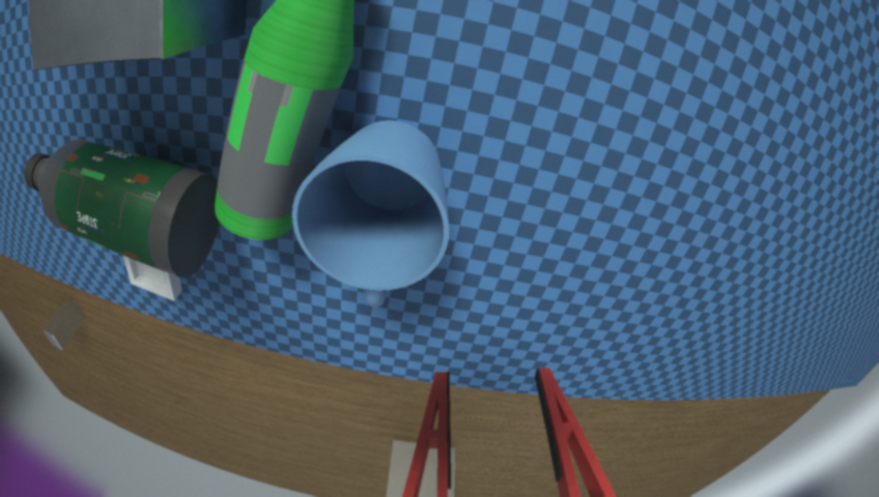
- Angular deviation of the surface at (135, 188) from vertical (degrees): 31
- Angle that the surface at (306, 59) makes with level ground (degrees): 27
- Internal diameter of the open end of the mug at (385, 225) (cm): 6.6
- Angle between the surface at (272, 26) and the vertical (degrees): 56
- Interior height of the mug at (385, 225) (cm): 6.3
